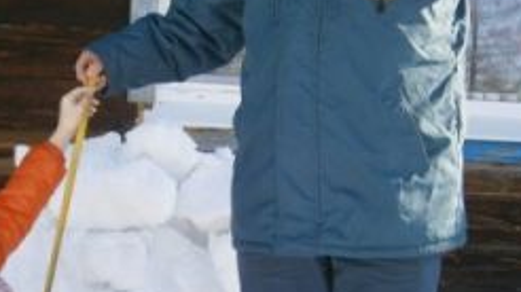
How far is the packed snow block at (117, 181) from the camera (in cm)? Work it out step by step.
Endpoints: (76, 182), (176, 182)
Physical span ≈ 28.0 cm
Span in the image = 176 - 76 = 100 px
Focal length ≈ 1170 px
Distance from the camera = focal length * physical span / span in the image = 1170 * 28.0 / 100 = 327.6 cm
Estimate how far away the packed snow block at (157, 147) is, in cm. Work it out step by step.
Endpoints: (130, 130), (197, 164)
Physical span ≈ 21.7 cm
Span in the image = sqrt((197 - 130)^2 + (164 - 130)^2) = 75 px
Distance from the camera = focal length * physical span / span in the image = 1170 * 21.7 / 75 = 338.5 cm
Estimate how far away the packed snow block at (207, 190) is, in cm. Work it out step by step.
Endpoints: (205, 152), (202, 232)
Physical span ≈ 22.4 cm
Span in the image = sqrt((205 - 202)^2 + (232 - 152)^2) = 80 px
Distance from the camera = focal length * physical span / span in the image = 1170 * 22.4 / 80 = 327.6 cm
